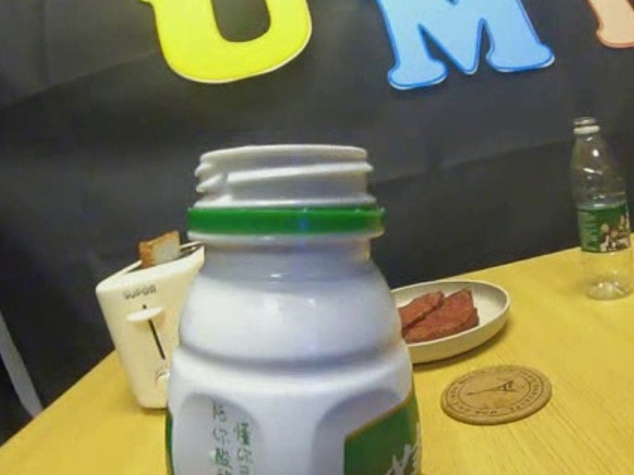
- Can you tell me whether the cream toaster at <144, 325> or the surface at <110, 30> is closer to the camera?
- Should be the cream toaster at <144, 325>.
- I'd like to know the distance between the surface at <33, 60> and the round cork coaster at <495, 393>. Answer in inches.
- Best guess: 37.9 inches.
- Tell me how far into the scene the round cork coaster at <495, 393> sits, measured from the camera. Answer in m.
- About 0.370 metres from the camera.
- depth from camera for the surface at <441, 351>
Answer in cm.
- Around 45.3 centimetres.
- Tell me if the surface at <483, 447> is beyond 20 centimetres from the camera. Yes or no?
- yes
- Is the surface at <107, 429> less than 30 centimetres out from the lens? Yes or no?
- no
